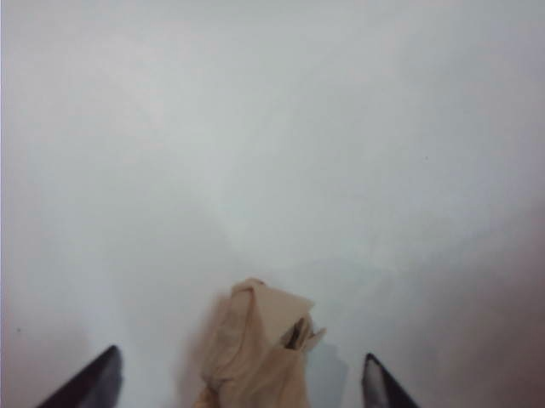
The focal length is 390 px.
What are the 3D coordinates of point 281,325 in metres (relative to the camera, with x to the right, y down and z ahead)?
(0.001, 0.035, 0.111)

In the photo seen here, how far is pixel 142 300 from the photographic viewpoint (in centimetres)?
14.7

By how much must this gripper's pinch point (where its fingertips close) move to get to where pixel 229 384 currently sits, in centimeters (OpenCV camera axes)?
(-0.4, 1.3, 1.1)

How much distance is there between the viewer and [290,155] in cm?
16.5

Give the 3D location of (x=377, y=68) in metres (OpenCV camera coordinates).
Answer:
(0.046, -0.061, 0.177)

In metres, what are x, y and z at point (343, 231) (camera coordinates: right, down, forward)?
(0.027, 0.012, 0.155)

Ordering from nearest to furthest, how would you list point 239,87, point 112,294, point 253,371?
point 253,371 → point 112,294 → point 239,87

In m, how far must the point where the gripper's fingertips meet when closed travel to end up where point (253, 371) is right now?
0.01

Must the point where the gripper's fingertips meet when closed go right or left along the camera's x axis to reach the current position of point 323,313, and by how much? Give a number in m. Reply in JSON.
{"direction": "right", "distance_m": 0.026}

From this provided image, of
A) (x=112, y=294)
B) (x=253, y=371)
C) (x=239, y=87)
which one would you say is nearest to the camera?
(x=253, y=371)

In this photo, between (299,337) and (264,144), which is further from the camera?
(264,144)

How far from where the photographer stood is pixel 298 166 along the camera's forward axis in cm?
16.3

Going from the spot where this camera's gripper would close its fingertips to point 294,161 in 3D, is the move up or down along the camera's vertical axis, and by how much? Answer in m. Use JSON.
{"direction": "up", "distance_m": 0.055}

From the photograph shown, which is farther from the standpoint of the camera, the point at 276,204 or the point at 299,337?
the point at 276,204

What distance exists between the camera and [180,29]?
0.602 ft

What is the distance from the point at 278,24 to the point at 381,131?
7.2 centimetres

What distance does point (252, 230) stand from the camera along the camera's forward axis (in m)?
0.15

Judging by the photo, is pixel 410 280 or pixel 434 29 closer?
pixel 410 280

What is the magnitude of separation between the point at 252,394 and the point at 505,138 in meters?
0.14

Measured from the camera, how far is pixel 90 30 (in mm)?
183

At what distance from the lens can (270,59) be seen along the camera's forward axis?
7.03 inches

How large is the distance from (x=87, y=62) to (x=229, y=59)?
65mm

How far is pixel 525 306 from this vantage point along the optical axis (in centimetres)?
14.7

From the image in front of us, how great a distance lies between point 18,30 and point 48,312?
5.28 inches

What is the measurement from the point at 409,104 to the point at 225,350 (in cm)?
12.8

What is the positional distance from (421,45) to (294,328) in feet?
0.47

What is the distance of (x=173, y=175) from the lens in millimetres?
162
